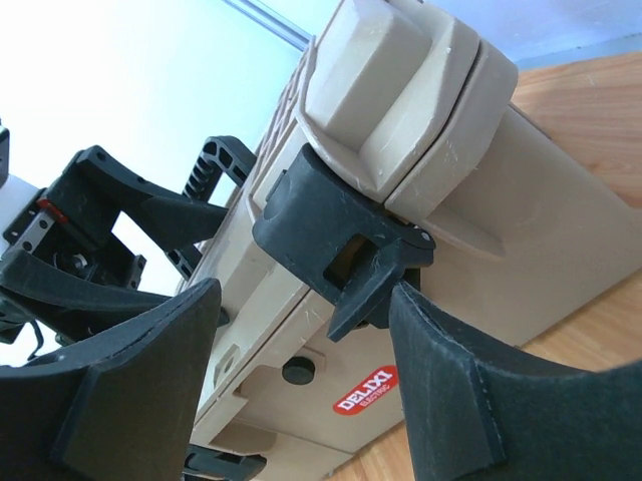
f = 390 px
> If they were exactly equal in size, which would fill less of the frame: the black latch at <341, 235> or the red label at <366, 389>?
the red label
> Does a band rising from the image's bottom edge touch the black latch at <341, 235> before it touches the red label at <366, 389>?
no
> If the image is read out row by row starting from the top, is the black latch at <341, 235> reached after the red label at <366, 389>?
no
